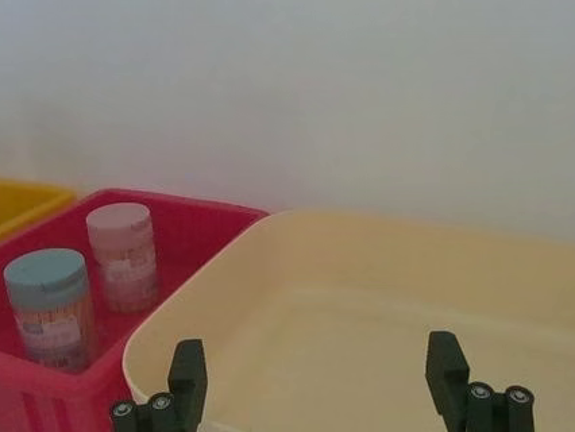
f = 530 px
Compared with point (490,149), is point (224,189) closer to the camera? (yes/no) No.
Point (490,149) is how far from point (435,87)? (Unit: cm) I get 6.4 cm.
Farther one, point (361,286) or point (15,134)? point (15,134)
